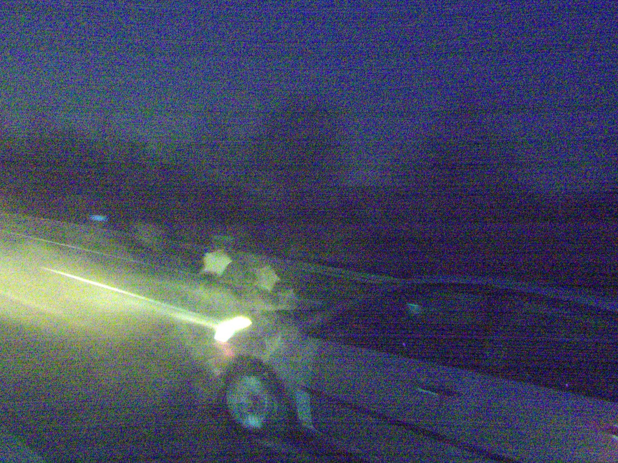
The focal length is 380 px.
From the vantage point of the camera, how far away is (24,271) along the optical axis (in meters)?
8.72

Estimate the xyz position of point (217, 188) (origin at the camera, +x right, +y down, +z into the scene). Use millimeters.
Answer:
(-6135, -2736, 25704)

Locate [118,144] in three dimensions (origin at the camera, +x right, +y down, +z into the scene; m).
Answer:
(-16.31, -7.13, 32.99)

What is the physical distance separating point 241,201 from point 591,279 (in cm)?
1802

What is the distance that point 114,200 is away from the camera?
2981cm

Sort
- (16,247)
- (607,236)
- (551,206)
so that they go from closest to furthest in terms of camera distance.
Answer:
(16,247) → (607,236) → (551,206)

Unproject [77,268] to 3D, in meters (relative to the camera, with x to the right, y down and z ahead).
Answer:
(-6.32, 0.99, 10.46)

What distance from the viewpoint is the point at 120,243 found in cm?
2086

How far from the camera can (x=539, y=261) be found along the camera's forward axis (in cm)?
1530

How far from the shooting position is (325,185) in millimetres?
24360

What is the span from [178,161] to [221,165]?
10.2 feet

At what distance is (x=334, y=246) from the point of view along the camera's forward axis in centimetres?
1788

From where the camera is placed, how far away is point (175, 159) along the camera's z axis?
90.9 feet

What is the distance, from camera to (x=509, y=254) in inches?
661

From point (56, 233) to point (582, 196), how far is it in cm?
2904

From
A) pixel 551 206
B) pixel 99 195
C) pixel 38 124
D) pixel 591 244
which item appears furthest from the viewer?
pixel 38 124

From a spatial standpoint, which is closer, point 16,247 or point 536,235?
point 16,247

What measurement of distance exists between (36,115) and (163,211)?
72.4 ft

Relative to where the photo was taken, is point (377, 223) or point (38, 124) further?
point (38, 124)

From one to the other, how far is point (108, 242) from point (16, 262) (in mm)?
11374

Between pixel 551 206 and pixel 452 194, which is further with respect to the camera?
pixel 551 206

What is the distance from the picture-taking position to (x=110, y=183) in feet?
101

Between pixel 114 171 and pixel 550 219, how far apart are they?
33310 mm
